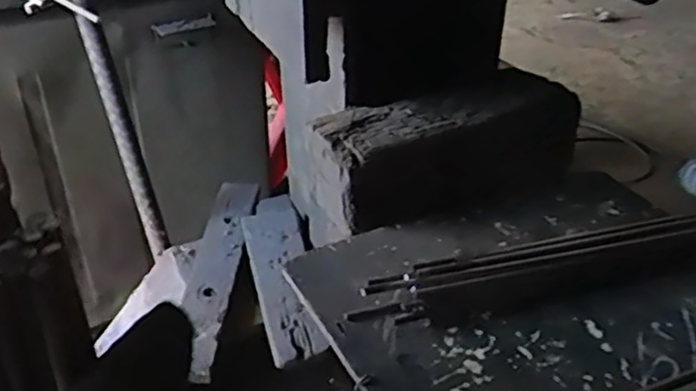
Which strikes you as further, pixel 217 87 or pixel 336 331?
pixel 217 87

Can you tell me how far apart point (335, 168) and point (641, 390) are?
0.261 metres

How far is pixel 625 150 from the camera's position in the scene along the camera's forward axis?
140.5 centimetres

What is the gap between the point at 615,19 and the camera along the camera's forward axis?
2058 millimetres

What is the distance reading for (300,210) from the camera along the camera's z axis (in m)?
0.767

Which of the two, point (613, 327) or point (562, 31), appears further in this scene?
point (562, 31)

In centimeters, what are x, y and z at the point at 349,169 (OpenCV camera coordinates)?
(0.1, -1.9, 50.1)

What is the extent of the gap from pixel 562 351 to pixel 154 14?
22.93 inches

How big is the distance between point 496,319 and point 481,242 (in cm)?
8.3

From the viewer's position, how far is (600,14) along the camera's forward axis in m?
1.991

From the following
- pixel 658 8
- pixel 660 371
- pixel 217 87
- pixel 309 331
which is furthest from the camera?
pixel 658 8

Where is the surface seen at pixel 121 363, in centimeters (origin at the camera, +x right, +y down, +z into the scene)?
(-7.2, 5.4, 21.3)

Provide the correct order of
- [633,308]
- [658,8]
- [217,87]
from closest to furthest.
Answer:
[633,308] → [217,87] → [658,8]

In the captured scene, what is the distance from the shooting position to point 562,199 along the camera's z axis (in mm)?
585

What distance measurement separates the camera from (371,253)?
50.8 cm

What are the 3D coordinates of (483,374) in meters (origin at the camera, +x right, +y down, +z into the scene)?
(0.086, 0.113, 0.423)

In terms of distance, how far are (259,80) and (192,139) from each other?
0.118m

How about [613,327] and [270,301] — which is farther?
[270,301]

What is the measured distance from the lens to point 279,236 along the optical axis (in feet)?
2.366

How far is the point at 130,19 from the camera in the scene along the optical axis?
759 millimetres

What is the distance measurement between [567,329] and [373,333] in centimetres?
13.6

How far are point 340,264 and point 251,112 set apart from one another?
1.406ft

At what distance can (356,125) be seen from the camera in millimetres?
541
